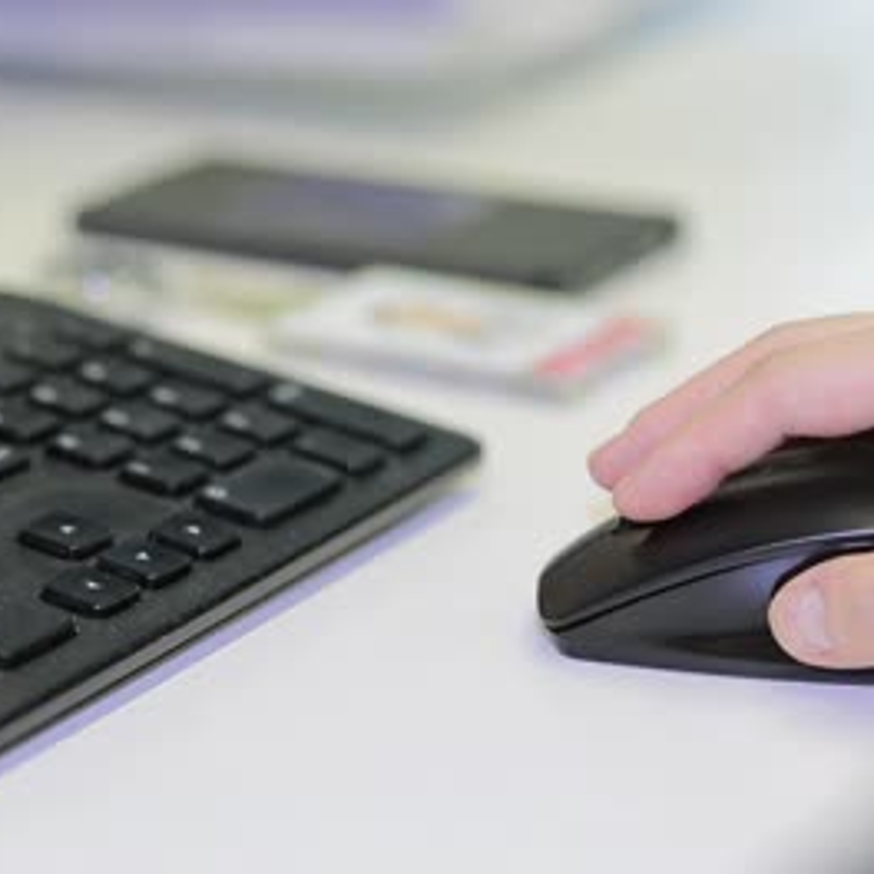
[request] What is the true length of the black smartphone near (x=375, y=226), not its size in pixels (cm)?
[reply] 14.3 cm.
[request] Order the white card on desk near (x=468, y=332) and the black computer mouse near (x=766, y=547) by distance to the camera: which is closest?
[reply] The black computer mouse.
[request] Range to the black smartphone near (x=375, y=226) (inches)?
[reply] 35.9 in.
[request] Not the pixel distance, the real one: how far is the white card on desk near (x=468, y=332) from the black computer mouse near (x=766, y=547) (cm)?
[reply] 17.4 cm.
